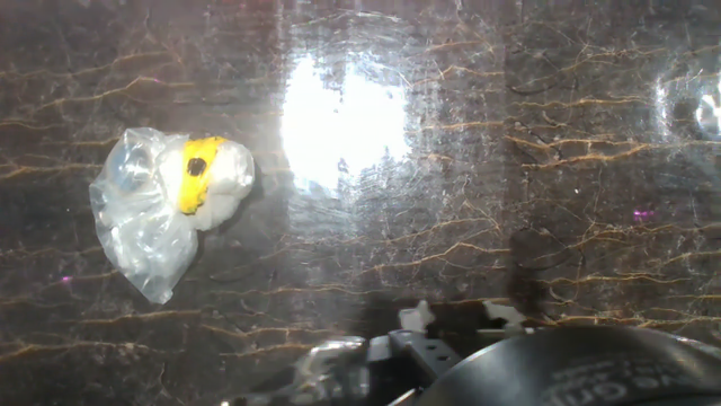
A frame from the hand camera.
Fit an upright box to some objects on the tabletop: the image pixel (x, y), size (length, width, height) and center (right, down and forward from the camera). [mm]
- clear plastic bag: [151, 195], [133, 103, 62], [-150, -5, 392] mm

